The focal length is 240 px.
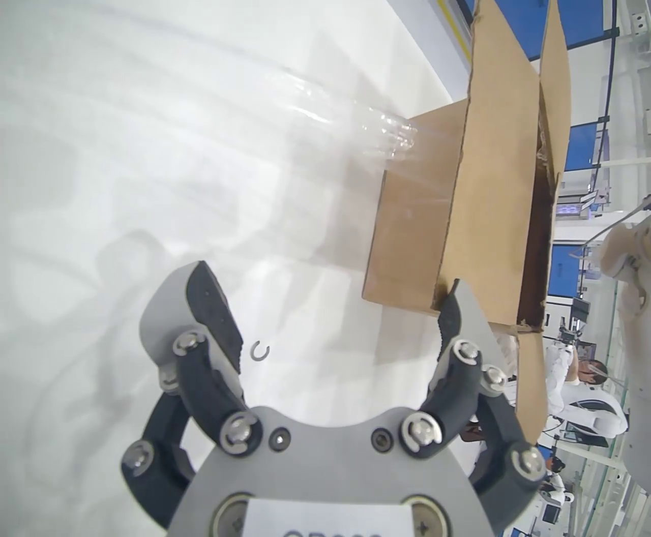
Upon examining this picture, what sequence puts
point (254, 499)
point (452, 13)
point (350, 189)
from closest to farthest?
point (254, 499) → point (350, 189) → point (452, 13)

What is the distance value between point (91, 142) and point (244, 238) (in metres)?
0.108

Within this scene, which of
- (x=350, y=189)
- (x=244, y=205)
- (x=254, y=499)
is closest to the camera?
(x=254, y=499)

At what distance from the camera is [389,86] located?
30.5 centimetres

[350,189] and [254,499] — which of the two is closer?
[254,499]

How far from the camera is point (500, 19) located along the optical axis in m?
0.168

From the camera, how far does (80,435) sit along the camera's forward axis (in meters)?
0.135

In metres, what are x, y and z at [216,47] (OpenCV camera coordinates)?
(-0.085, -0.162, 0.168)

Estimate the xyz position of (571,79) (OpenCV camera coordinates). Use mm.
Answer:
(2370, -1874, 2089)

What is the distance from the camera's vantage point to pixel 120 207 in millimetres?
143

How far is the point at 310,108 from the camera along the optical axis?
0.230 metres

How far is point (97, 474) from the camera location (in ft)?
0.461

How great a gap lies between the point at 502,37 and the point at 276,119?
0.191 m

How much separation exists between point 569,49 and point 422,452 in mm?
3340

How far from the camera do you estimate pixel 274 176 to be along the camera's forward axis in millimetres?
212

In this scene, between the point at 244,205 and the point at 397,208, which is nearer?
the point at 244,205

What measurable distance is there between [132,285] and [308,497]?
0.164 metres

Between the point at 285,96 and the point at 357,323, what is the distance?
254 millimetres

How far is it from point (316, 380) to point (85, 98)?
291mm

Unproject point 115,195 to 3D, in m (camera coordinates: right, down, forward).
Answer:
(-0.131, -0.044, 0.140)

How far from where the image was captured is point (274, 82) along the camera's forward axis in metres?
0.203

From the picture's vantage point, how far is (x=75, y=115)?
12.2 cm

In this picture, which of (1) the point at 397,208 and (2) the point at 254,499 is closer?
(2) the point at 254,499
